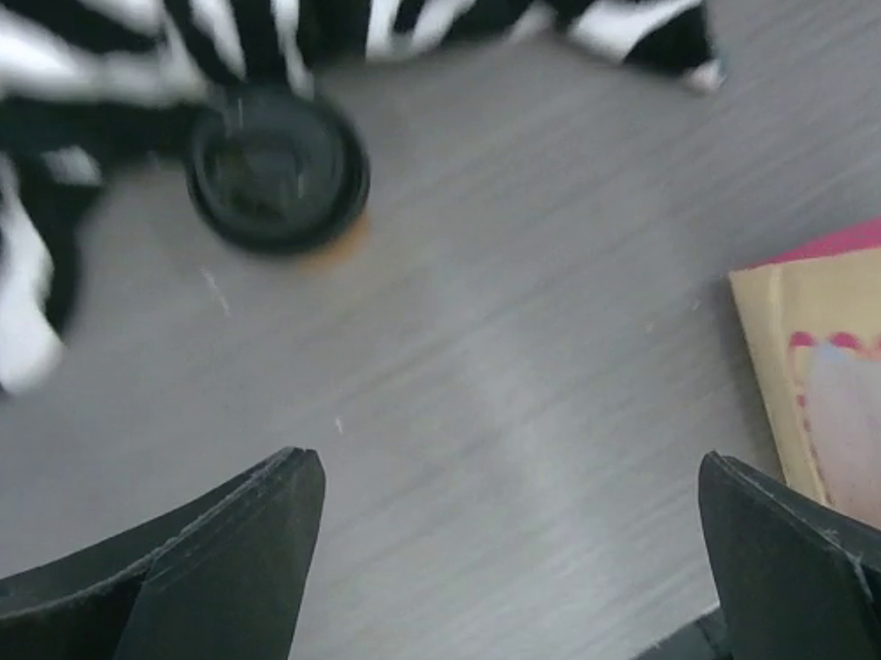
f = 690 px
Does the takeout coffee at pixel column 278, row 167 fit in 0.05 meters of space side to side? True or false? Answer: false
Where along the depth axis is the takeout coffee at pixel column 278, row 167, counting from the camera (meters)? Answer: 0.328 meters or so.
